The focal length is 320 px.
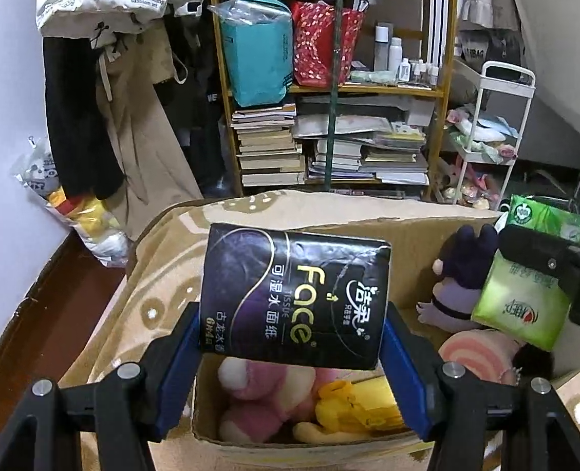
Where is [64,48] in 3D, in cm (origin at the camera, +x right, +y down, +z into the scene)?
(-54.4, -44.5, 51.7)

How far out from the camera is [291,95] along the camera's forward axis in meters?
0.886

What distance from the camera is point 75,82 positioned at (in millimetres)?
578

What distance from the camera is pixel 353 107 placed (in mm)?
935

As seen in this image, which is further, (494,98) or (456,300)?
(494,98)

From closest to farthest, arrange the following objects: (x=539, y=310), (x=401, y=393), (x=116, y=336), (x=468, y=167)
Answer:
(x=401, y=393) → (x=539, y=310) → (x=116, y=336) → (x=468, y=167)

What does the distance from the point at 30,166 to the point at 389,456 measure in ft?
3.252

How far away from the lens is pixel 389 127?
3.035ft

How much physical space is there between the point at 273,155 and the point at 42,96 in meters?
0.789

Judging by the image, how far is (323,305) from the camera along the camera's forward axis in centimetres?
10.2

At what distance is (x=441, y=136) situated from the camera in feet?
2.989

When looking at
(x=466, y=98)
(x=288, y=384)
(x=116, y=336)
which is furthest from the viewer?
(x=466, y=98)

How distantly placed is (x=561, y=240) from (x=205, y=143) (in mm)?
1014

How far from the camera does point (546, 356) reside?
0.429 feet

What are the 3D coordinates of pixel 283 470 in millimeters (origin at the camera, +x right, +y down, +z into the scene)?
(-5, 174, 187)

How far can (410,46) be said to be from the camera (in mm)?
921

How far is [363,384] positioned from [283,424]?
0.191 feet

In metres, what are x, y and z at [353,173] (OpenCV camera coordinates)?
(0.211, -0.205, 1.023)

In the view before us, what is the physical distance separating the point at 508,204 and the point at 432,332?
106.0cm

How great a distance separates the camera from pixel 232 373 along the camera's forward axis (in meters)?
0.148

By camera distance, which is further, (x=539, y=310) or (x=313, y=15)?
(x=313, y=15)

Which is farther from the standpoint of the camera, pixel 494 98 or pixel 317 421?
pixel 494 98

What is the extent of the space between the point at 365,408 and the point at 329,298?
10.7 cm
